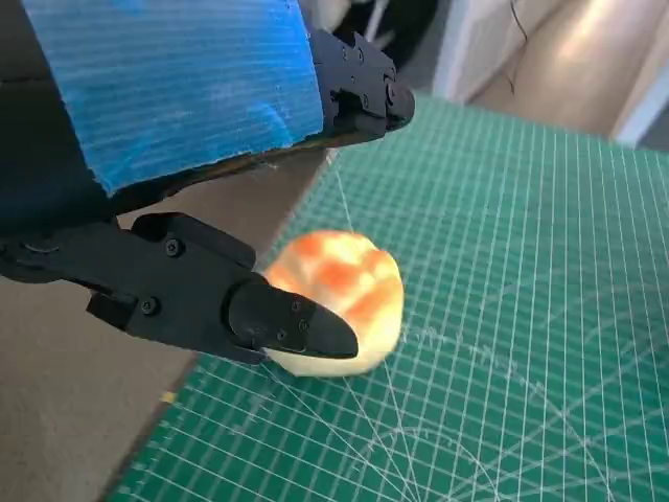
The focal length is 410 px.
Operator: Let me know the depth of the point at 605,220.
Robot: 299 millimetres
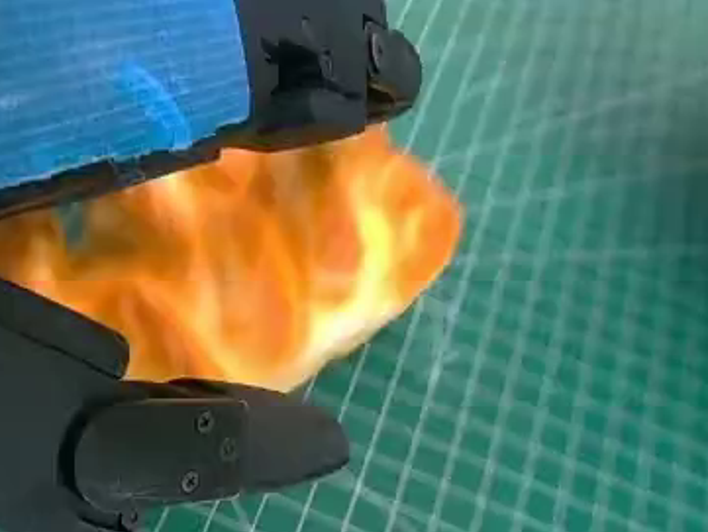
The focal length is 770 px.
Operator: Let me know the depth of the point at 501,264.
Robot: 229 millimetres
